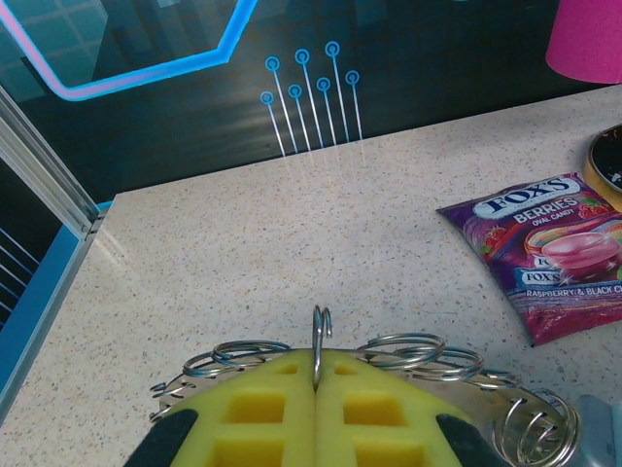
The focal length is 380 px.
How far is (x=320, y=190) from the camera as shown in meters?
0.463

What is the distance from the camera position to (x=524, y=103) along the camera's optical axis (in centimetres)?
50.6

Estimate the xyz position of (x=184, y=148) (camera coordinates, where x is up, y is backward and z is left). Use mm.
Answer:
(117, -524, 176)

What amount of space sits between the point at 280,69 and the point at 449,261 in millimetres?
300

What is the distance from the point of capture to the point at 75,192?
1.782 feet

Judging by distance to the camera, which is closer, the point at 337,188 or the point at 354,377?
the point at 354,377

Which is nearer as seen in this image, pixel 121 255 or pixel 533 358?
pixel 533 358

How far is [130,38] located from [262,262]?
0.296 metres

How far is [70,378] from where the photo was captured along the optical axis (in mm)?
347

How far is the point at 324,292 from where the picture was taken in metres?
0.355

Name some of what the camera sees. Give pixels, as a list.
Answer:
- keyring [420, 353]

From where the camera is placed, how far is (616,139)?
0.385 metres

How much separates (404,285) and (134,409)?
25.4 centimetres

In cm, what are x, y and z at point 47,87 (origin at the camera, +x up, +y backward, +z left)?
(17.8, -45.7, 32.3)

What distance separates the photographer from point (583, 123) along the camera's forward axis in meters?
0.445

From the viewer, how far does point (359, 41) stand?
44.2 centimetres

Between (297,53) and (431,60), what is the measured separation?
0.541 ft

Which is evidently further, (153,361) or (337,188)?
(337,188)
